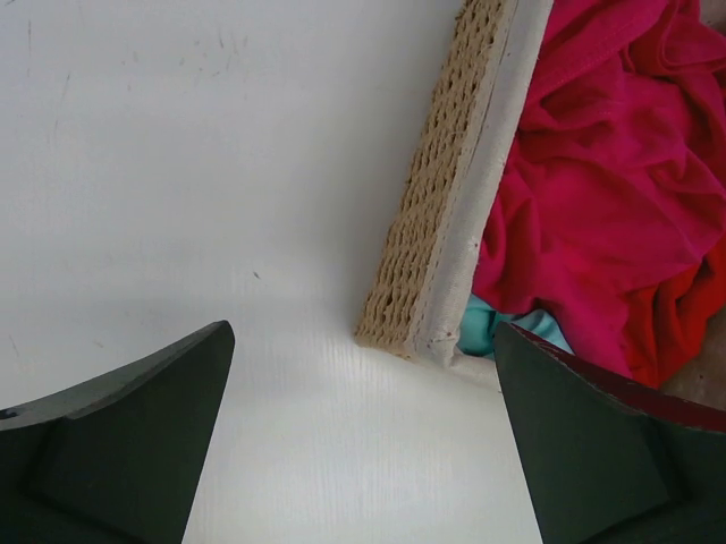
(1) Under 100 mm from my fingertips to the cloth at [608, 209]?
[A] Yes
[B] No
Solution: [B]
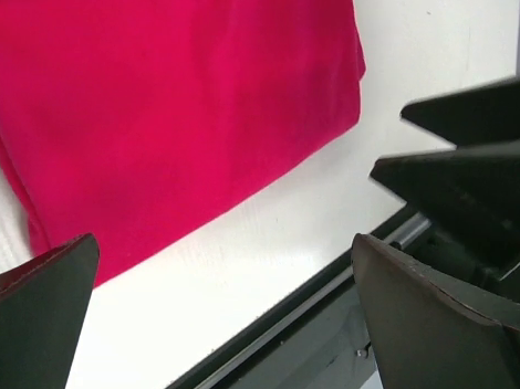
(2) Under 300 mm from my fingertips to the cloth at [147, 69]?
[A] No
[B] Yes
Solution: [B]
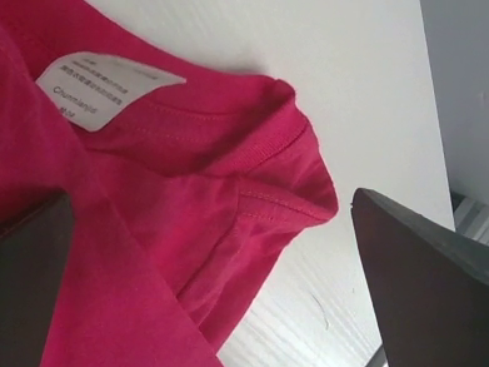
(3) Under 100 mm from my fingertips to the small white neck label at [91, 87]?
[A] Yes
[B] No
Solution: [A]
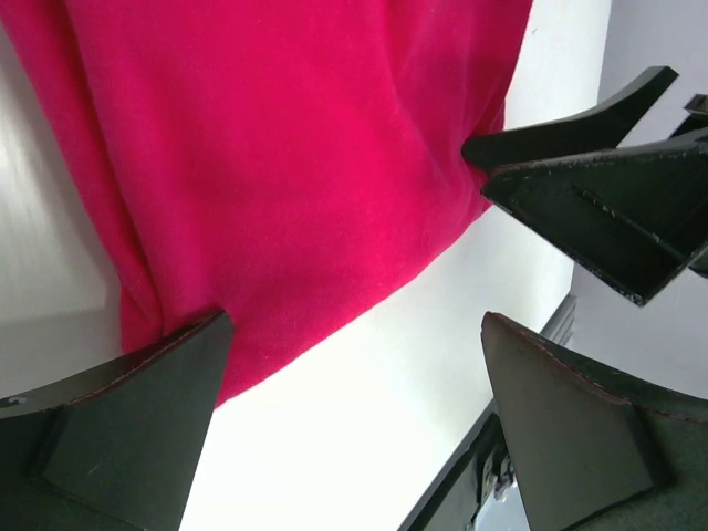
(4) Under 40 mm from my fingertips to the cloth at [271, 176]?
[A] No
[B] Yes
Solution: [A]
